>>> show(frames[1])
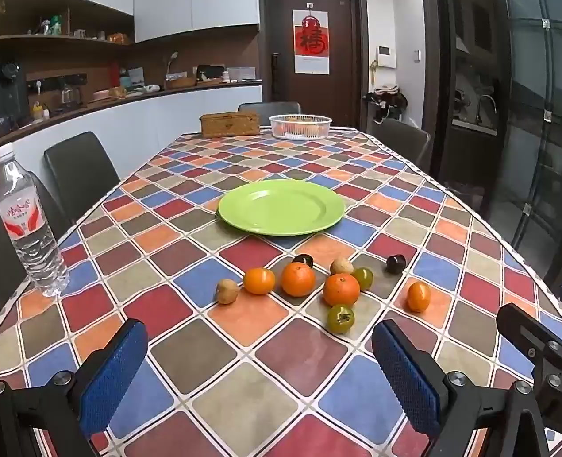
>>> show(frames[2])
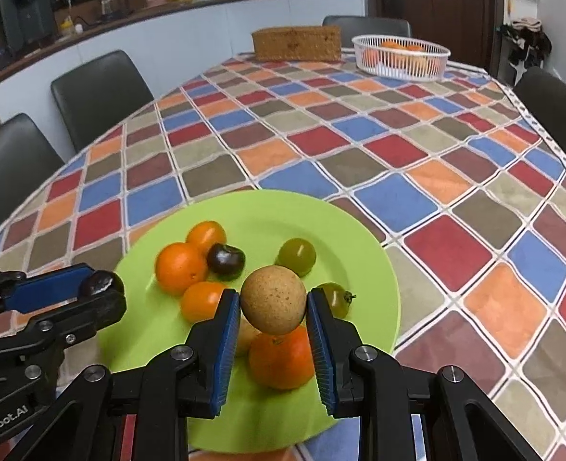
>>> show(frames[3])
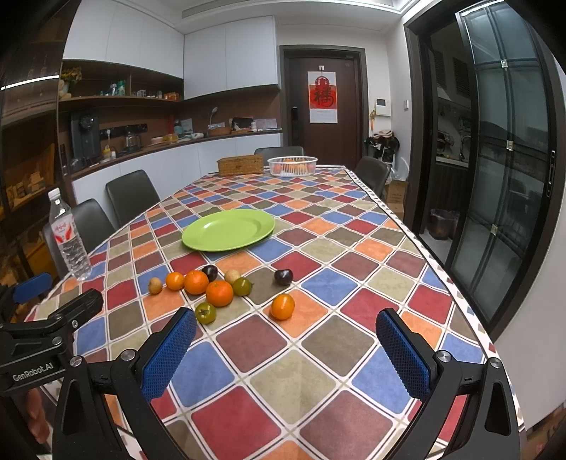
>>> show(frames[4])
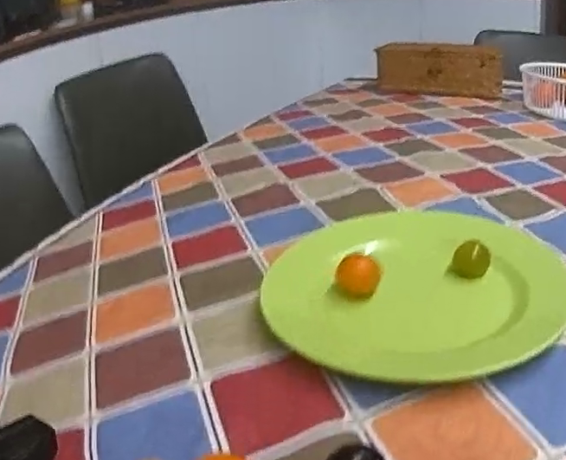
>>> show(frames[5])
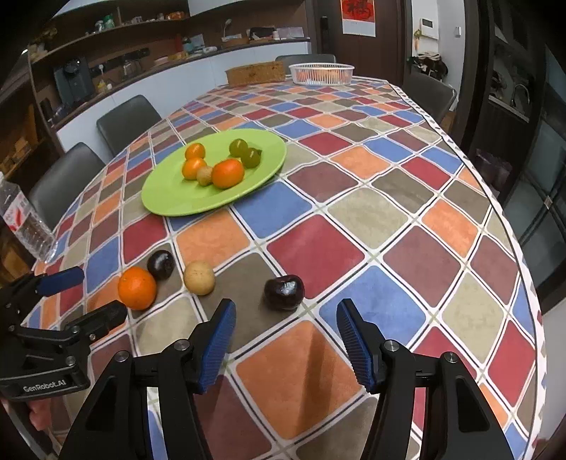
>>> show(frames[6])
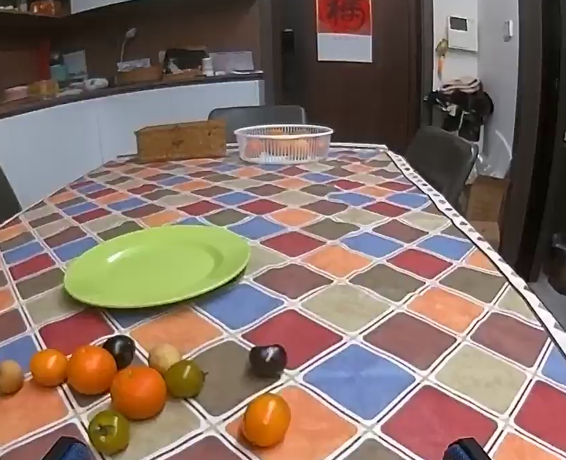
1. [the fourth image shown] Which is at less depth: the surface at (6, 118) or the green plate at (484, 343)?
The green plate at (484, 343)
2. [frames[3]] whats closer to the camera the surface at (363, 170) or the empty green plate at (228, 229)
The empty green plate at (228, 229)
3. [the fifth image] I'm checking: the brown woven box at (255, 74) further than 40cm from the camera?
Yes
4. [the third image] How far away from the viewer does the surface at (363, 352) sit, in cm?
21.7cm
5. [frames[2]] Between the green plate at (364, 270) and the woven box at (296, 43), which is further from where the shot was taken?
The woven box
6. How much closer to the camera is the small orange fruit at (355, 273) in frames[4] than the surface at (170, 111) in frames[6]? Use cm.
178.5cm
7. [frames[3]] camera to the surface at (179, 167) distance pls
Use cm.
170.5cm
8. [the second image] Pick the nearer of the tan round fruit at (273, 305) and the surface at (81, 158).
The tan round fruit at (273, 305)
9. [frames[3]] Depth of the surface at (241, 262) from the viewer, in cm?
39.2cm
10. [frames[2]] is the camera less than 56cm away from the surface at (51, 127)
No
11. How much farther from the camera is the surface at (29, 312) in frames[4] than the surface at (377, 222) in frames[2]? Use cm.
18.0cm
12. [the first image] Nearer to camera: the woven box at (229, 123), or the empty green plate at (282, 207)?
The empty green plate
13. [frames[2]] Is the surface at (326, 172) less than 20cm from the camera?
No
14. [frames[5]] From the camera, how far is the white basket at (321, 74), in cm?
59.1cm
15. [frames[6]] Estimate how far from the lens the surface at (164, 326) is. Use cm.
37.6cm
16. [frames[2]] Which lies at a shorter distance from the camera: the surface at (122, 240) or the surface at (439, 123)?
The surface at (122, 240)
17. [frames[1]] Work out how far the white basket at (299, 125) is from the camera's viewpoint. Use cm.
99.6cm
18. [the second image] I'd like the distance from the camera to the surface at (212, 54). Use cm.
149.7cm
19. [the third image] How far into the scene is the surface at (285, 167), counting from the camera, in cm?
100.3cm
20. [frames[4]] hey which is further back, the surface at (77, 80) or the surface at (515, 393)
The surface at (77, 80)
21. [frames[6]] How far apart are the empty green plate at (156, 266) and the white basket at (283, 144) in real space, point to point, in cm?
63.0cm
